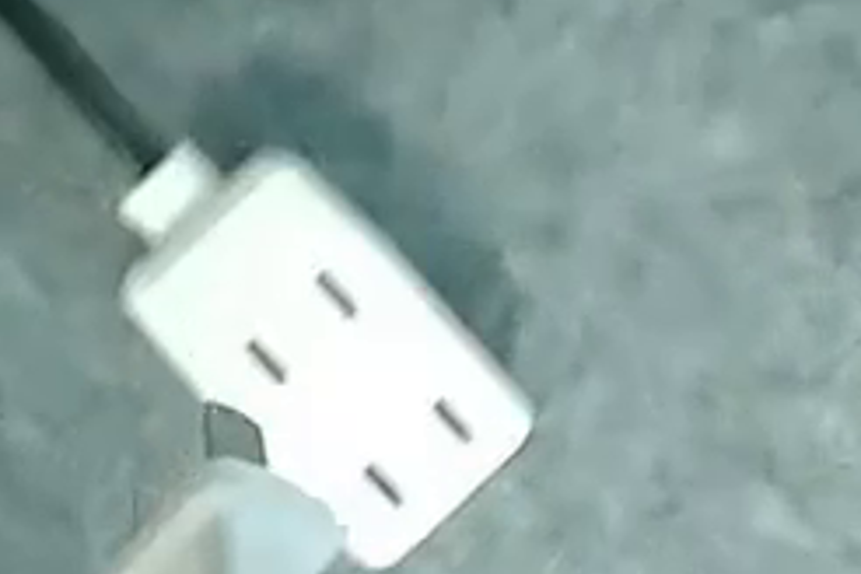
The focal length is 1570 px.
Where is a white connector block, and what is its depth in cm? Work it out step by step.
Pixel: (288, 313)
Endpoints: (153, 172), (465, 498)
Span in the image = √((465 − 153)² + (498 − 172)²) = 451 px
True span ≈ 5.7 cm
Distance from the camera = focal length × true span / span in the image = 1570 × 5.7 / 451 = 19.8 cm
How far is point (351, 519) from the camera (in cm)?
20.0
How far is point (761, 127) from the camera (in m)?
0.211
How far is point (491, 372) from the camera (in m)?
0.199
